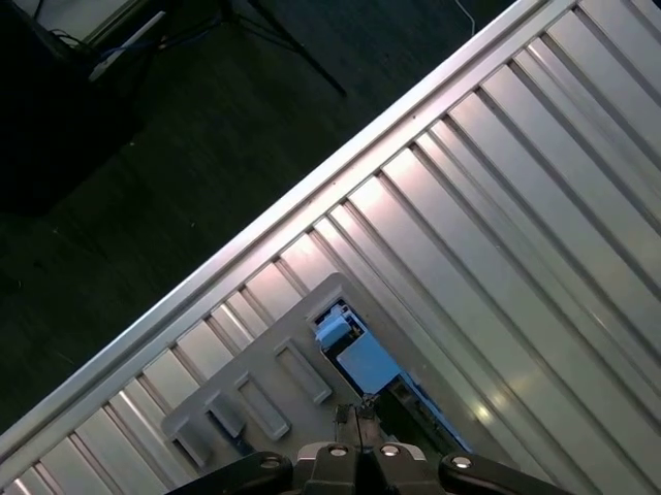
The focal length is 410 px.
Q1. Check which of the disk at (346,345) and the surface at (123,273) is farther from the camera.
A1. The surface at (123,273)

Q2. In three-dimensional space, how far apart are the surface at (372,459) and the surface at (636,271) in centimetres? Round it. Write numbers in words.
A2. Thirty-six centimetres

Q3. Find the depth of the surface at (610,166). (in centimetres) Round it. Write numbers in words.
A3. Thirty-six centimetres

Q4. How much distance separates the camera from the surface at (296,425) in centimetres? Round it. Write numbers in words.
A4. Thirty-four centimetres

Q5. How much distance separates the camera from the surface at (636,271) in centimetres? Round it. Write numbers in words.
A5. Thirty-six centimetres

